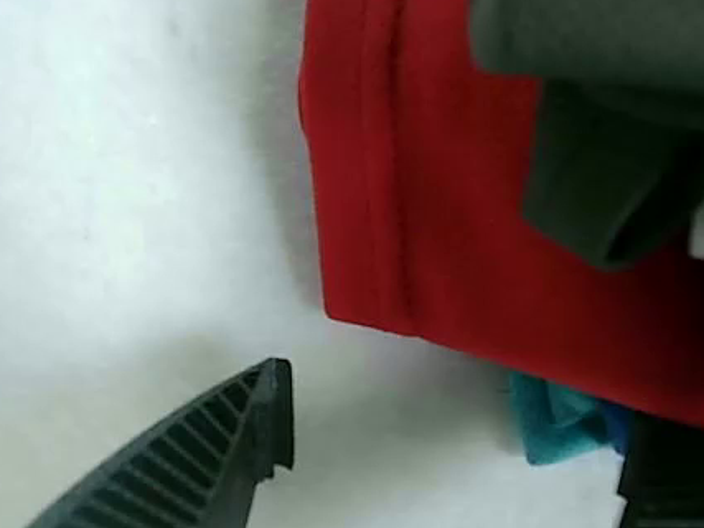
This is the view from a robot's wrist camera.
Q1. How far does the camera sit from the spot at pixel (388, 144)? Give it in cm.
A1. 11.5

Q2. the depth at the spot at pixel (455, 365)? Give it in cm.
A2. 13.8

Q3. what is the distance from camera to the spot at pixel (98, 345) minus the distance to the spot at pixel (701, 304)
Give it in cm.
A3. 4.3

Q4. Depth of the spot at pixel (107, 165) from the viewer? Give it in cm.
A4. 14.1

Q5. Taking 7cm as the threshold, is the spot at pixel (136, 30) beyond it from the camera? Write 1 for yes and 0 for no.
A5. 1

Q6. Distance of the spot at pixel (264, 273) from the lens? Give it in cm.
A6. 13.9

